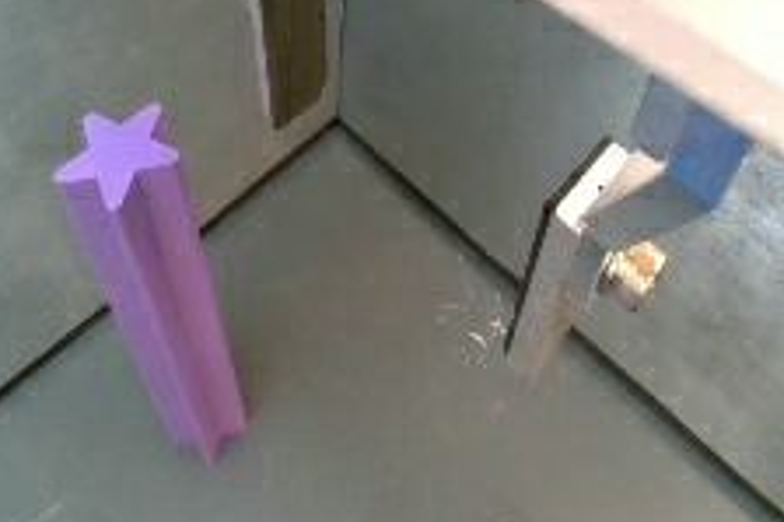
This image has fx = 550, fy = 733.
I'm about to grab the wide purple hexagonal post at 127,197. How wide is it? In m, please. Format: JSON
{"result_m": 0.042}
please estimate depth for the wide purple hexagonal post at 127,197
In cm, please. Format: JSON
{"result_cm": 18.9}
